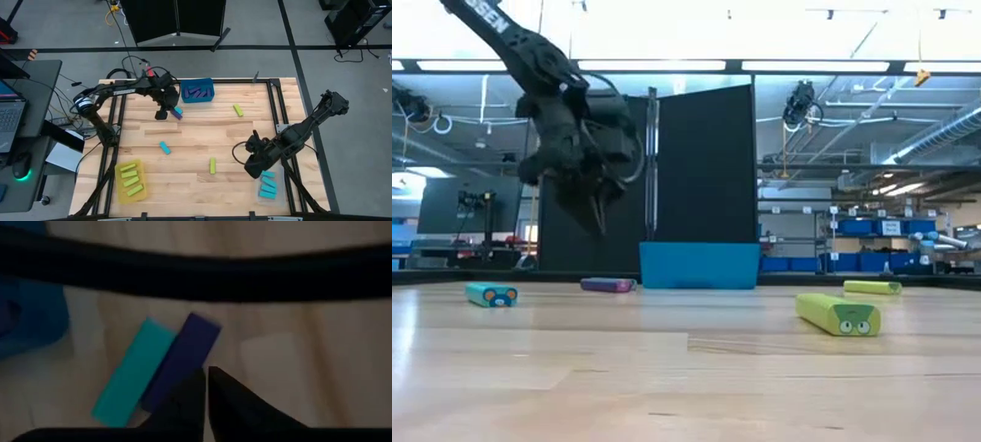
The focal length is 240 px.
1. Need depth of point (196, 381) from the camera. Report lengths in centimeters.
9 cm
2. What's the z-distance of the purple block located at (183, 358) from the camera, in centimeters?
17 cm
3. From this vantage point, how far off is point (328, 366), in centimeters?
19 cm
